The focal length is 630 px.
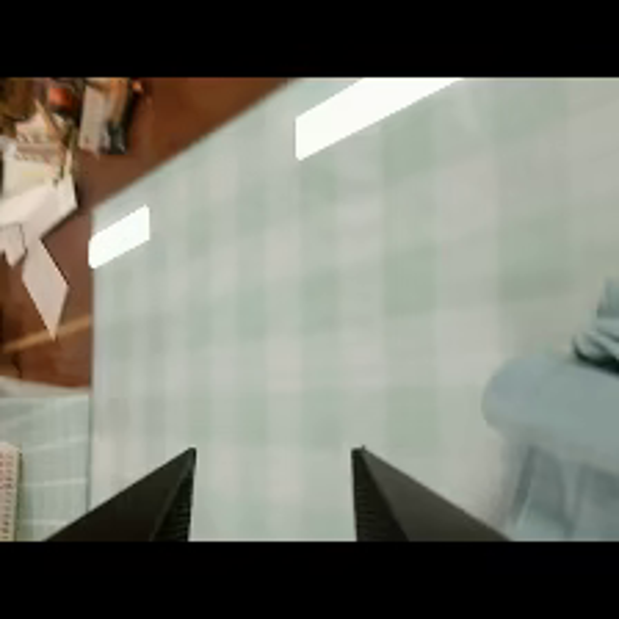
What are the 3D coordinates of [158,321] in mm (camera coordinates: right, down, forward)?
(-109, -22, 628)

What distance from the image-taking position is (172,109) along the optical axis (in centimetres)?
62.4

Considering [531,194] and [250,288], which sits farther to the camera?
[250,288]

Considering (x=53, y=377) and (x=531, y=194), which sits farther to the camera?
(x=53, y=377)

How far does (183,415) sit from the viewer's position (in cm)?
58.2

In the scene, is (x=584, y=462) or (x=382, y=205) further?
(x=382, y=205)

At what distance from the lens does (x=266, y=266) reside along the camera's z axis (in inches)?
19.19

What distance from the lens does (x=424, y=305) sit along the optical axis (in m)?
0.366

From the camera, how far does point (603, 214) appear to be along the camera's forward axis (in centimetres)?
28.5

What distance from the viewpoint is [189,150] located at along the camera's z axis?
23.41 inches

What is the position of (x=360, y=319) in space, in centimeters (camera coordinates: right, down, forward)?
(5.9, -1.6, 40.6)

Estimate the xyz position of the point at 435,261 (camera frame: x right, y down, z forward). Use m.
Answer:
(0.094, -0.047, 0.360)

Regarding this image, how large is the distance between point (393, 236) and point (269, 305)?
0.423 ft

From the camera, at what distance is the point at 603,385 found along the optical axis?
276mm

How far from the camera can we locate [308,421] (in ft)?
1.460

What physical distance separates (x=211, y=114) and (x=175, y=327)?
0.643ft

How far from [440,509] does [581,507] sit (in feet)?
0.585

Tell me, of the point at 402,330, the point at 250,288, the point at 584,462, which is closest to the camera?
the point at 584,462

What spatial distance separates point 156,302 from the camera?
63.3cm

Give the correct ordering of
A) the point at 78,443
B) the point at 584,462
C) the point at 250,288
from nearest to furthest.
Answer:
the point at 584,462
the point at 250,288
the point at 78,443

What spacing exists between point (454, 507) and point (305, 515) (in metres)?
0.304

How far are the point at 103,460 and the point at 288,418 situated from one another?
12.84 inches

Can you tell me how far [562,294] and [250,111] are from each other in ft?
1.029
